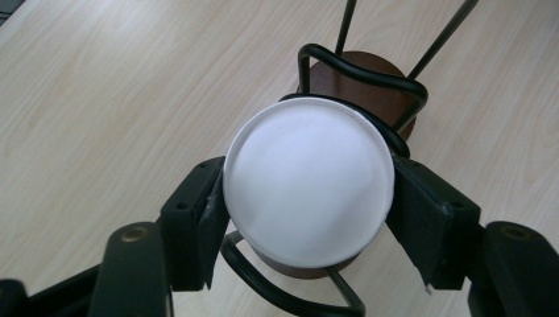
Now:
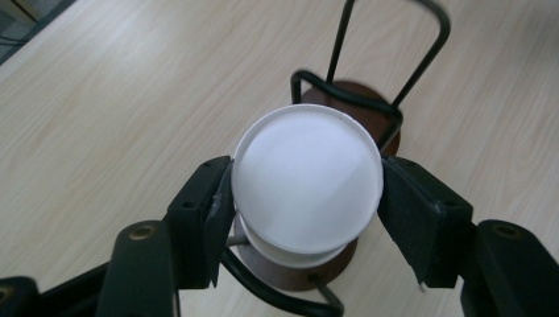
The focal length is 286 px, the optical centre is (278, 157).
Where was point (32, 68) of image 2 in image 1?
[17, 44]
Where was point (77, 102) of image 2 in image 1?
[68, 82]
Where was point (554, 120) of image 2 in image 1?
out of view
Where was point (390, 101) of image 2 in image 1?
[405, 72]
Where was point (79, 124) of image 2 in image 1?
[73, 106]
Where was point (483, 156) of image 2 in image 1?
[505, 132]
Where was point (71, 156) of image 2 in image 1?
[67, 140]
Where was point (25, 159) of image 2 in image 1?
[20, 144]
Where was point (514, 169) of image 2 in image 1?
[540, 146]
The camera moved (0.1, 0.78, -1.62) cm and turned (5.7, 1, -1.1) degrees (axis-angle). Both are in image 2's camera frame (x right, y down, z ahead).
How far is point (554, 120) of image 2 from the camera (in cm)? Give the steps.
Same point in image 1: out of view, so can't triangulate
Estimated depth ≈ 27.9 cm
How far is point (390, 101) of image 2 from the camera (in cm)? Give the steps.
Same point in image 1: (405, 72)
Lens distortion: small
Corrected for the turn = (405, 72) rotated by (-5.7, -1, 1.1) degrees = (397, 105)
Shift in x = 397 − 390 = 7 px, too small to triangulate
Estimated depth ≈ 29.3 cm
